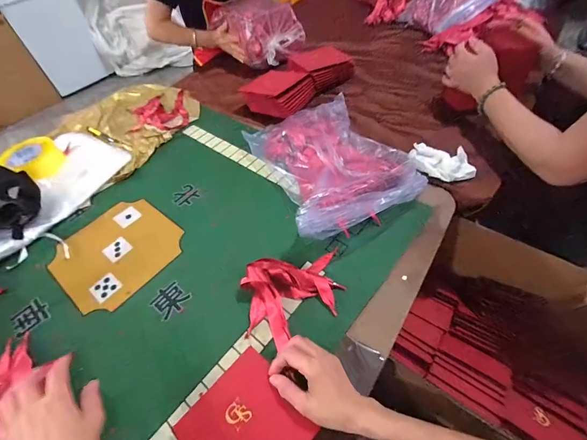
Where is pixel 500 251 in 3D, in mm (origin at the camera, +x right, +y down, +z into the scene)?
(444, 67, 666)

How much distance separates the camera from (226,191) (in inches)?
26.56

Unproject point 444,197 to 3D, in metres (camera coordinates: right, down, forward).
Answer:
(0.292, -0.043, 0.599)

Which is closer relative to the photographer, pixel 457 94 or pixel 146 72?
pixel 457 94

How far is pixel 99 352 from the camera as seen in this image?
0.477m

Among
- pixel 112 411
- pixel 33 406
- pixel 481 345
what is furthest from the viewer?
pixel 481 345

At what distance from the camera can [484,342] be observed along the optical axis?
667mm

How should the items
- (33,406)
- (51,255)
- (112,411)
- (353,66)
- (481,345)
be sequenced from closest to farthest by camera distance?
(33,406), (112,411), (51,255), (481,345), (353,66)

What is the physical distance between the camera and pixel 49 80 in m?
1.795

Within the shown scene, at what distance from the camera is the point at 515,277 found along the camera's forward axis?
26.40 inches

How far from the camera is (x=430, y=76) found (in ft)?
2.601

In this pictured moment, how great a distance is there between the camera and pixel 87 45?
6.177ft

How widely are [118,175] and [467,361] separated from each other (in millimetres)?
864

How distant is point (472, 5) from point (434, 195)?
2.557ft

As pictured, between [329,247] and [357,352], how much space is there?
18.4cm

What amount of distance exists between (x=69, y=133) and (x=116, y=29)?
156.4 centimetres

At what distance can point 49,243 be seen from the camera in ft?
2.011

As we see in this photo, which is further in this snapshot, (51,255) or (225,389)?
(51,255)

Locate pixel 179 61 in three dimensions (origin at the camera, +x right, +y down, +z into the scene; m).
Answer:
(-0.751, -1.042, 2.039)

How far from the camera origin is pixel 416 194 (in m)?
0.598

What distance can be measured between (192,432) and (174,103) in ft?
2.700

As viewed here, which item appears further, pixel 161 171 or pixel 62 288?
pixel 161 171

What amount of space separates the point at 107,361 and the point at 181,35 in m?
0.979
